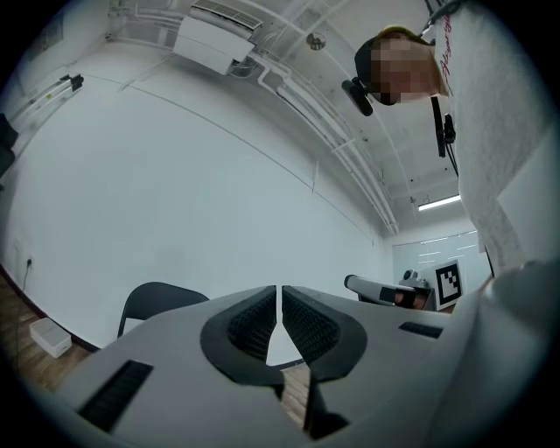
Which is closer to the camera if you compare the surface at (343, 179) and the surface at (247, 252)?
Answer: the surface at (247, 252)
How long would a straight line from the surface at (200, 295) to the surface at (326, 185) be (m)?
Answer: 2.01m
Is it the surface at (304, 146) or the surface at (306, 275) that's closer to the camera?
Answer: the surface at (306, 275)
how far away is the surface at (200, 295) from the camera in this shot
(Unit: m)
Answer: 0.57m
